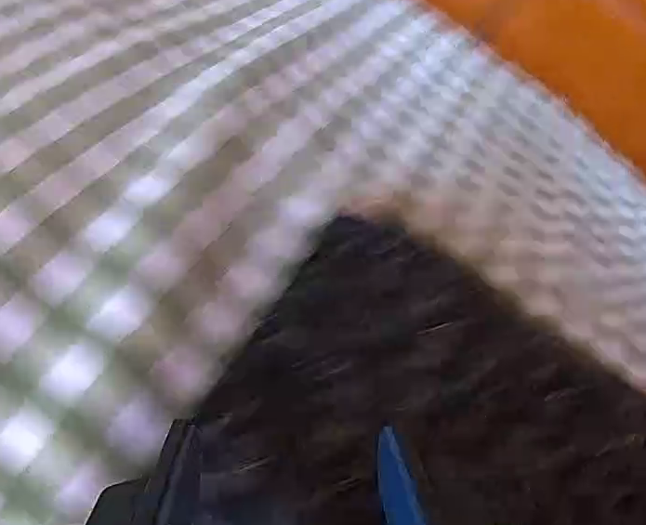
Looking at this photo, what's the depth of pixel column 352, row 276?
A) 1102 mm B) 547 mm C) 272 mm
C)
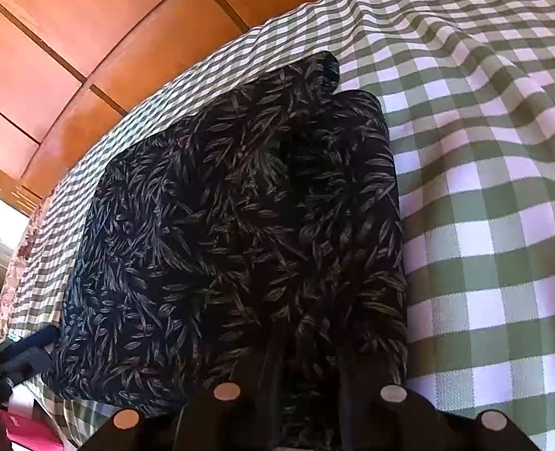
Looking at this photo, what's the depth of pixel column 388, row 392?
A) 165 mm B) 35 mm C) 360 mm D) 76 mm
D)
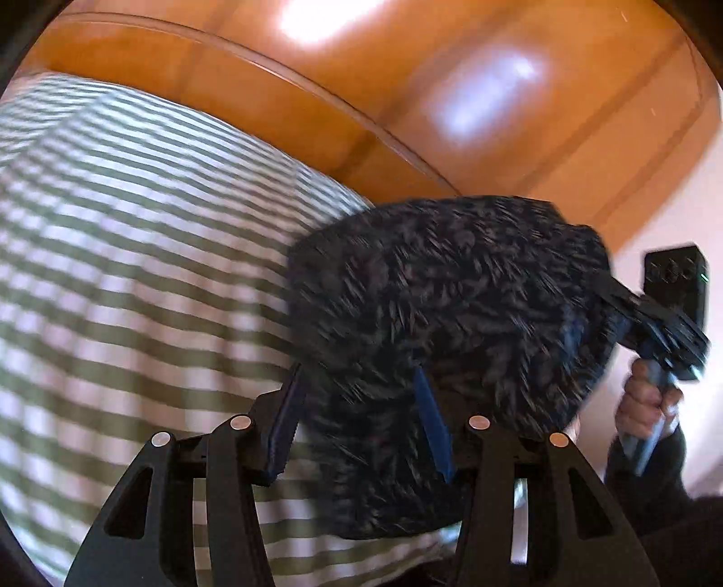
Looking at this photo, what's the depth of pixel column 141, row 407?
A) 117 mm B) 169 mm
A)
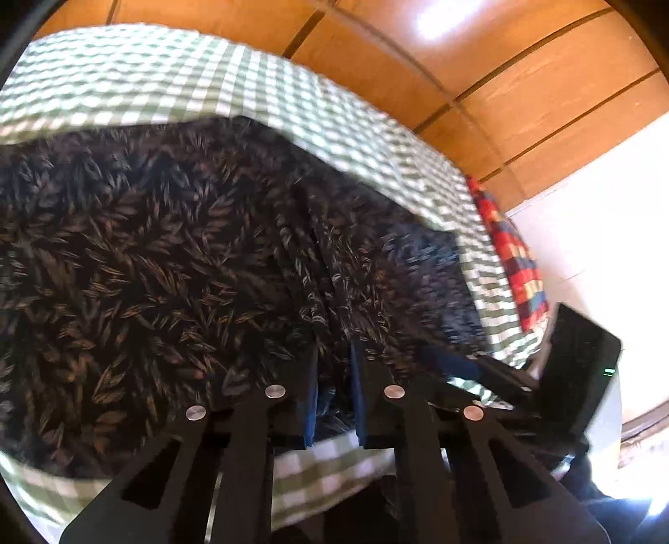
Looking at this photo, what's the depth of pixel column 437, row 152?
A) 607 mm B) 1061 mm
A)
